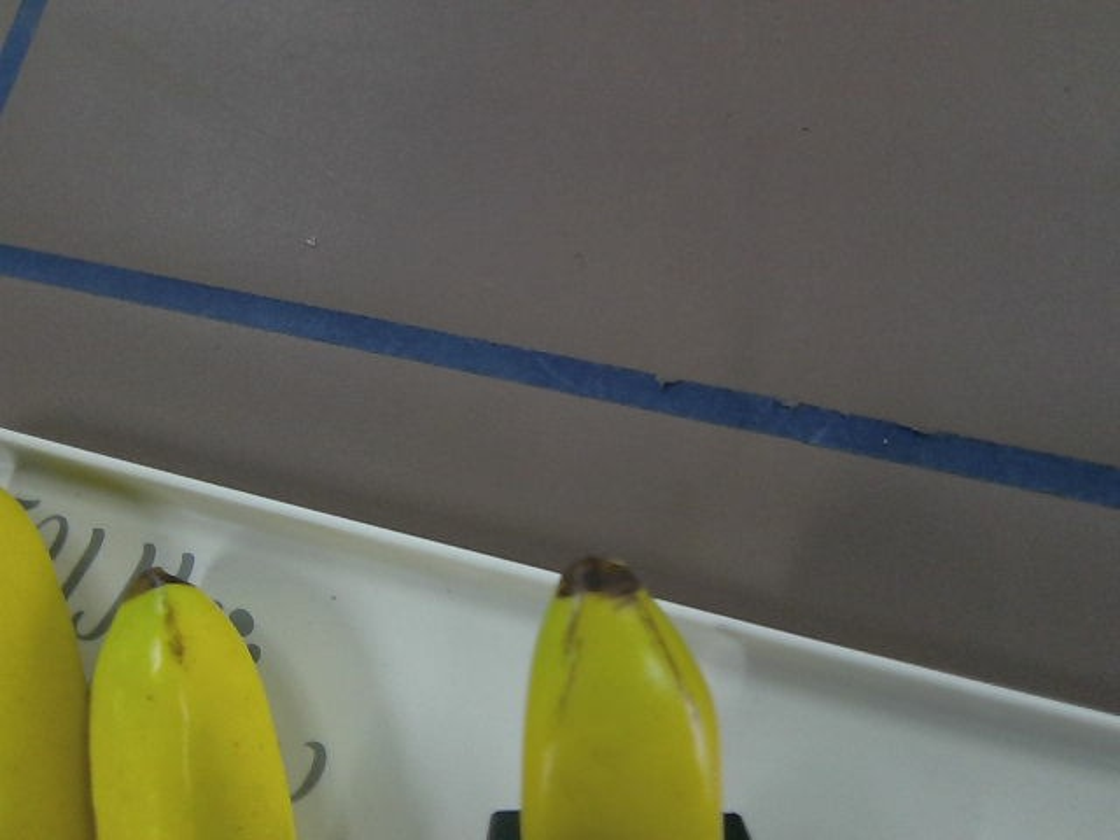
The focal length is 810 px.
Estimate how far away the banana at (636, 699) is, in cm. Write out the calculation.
Physical span ≈ 3.6 cm
Edges: (527, 699), (711, 699)
Span in the image = 711 - 527 = 184 px
Distance from the camera = focal length · physical span / span in the image = 810 · 3.6 / 184 = 15.8 cm
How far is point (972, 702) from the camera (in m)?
0.179
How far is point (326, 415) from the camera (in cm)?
22.5
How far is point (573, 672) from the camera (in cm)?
16.1
